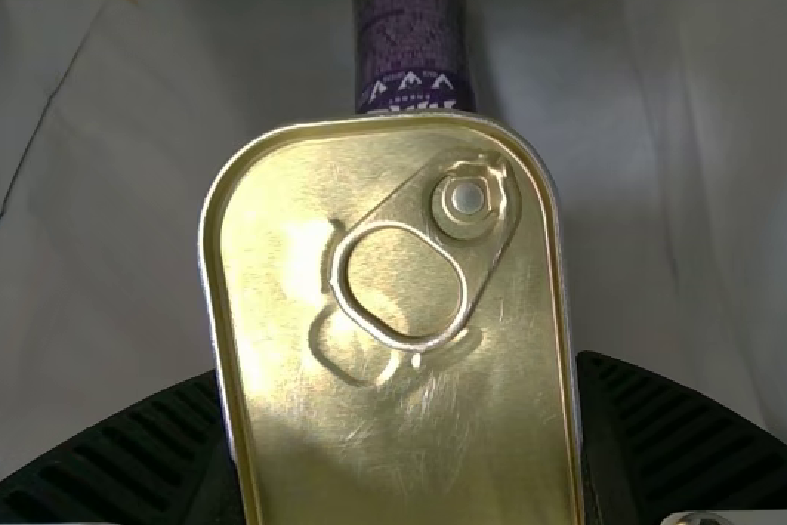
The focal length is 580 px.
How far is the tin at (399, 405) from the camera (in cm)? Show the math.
Physical size: about 5.2 cm
Edges: (226, 422), (572, 389)
Size in the image = sqrt((572 - 226)^2 + (422 - 389)^2) = 348 px
Depth = focal length * physical size / size in the image = 580 * 5.2 / 348 = 8.7 cm
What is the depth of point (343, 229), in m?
0.086
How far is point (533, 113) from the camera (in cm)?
29.4
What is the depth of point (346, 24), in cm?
31.4
